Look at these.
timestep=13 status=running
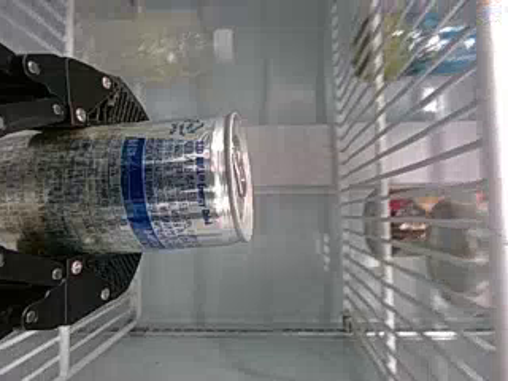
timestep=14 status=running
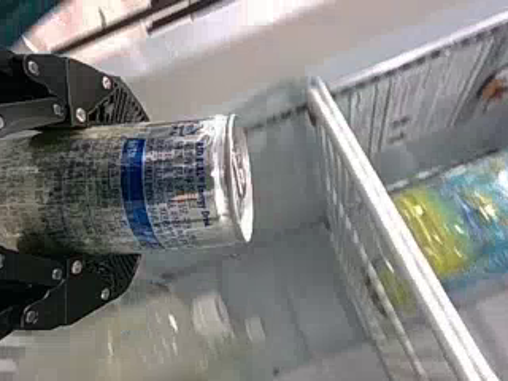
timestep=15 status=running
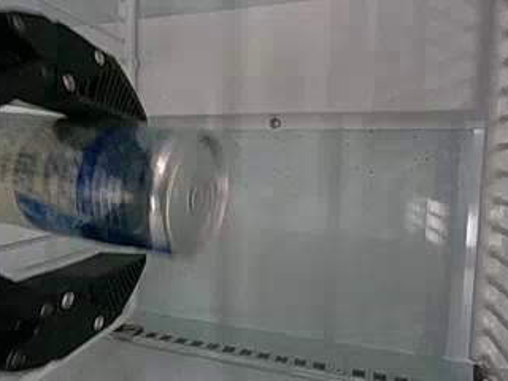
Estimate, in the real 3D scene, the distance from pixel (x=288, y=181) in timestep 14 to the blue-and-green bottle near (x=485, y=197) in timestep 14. ~22.6 centimeters.
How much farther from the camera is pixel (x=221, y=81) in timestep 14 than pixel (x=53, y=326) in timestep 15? 14.4 centimeters.
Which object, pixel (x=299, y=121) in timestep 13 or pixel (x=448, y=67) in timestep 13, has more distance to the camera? Pixel (x=299, y=121) in timestep 13.
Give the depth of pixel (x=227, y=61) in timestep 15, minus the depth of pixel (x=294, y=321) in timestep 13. -19.6 centimeters.
